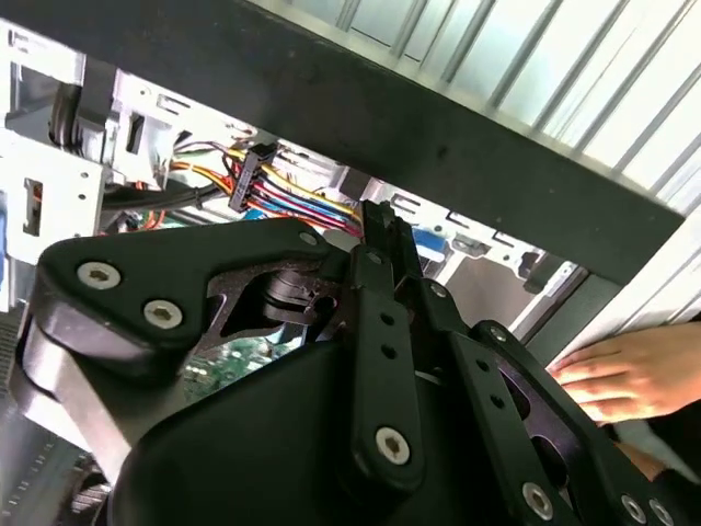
[INFO] lens-to-spot at (257, 114) distance: 6 inches
[INFO] the spot at (315, 307) to the spot at (343, 443) straight line: 2 inches
[INFO] the spot at (315, 307) depth value: 5 inches
[INFO] further back: the spot at (363, 34) or the spot at (343, 443): The spot at (363, 34)
